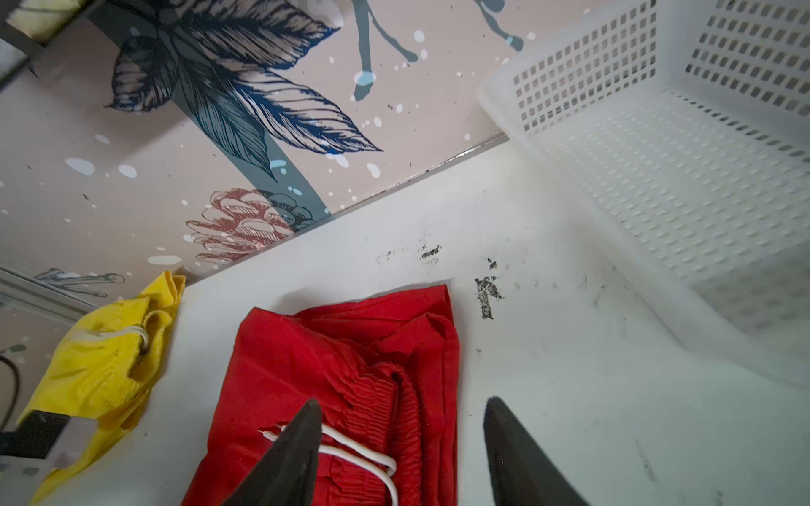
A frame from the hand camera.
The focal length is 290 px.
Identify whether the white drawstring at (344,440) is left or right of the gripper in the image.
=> Left
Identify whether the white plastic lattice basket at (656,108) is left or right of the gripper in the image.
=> Right
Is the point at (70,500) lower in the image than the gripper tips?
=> Yes
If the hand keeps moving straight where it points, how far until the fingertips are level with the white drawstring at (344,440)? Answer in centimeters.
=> ~7.6 cm
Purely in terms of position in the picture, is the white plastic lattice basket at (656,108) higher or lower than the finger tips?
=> Higher
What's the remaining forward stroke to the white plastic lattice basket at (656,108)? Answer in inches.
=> ~12.1 in
